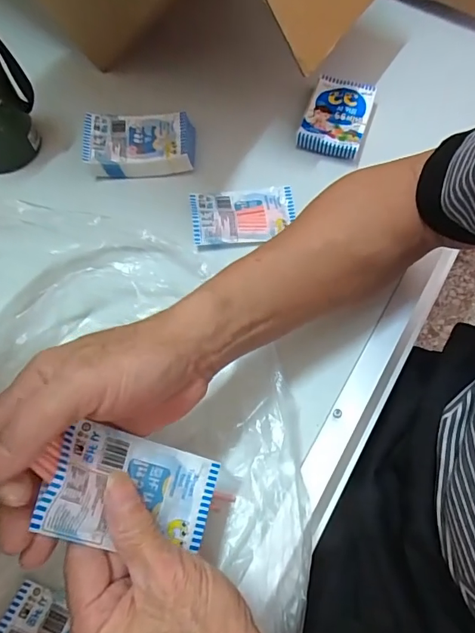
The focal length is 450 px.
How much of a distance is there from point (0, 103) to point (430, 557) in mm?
563

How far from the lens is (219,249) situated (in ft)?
1.45

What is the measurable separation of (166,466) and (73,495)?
0.195 ft

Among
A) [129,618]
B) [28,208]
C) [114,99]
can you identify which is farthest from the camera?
[114,99]

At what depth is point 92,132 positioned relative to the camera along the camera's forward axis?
49.0cm

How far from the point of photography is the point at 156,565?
0.23m

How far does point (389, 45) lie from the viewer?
0.58 m

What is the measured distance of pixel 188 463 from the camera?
29.3cm

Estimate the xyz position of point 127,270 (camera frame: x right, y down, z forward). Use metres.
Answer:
(-0.103, -0.043, 0.438)

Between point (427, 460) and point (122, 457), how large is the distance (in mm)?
263

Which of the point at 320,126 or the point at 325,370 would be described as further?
the point at 320,126

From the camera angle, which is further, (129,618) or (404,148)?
(404,148)

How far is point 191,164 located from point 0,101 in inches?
7.15

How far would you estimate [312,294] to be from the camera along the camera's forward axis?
1.004ft

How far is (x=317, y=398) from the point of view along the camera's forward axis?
0.38 metres

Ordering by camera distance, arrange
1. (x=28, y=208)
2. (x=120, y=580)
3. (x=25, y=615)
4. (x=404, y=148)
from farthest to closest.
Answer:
(x=404, y=148) → (x=28, y=208) → (x=25, y=615) → (x=120, y=580)

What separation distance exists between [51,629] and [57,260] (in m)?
0.29

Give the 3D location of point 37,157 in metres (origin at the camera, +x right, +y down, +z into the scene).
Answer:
(-0.216, -0.173, 0.516)

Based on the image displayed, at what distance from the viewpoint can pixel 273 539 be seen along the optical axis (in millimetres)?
325

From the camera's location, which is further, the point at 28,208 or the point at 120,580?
the point at 28,208

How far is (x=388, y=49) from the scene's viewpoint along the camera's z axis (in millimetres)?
588

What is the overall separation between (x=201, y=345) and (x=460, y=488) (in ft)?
0.72

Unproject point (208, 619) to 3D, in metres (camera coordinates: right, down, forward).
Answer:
(-0.014, 0.154, 0.223)
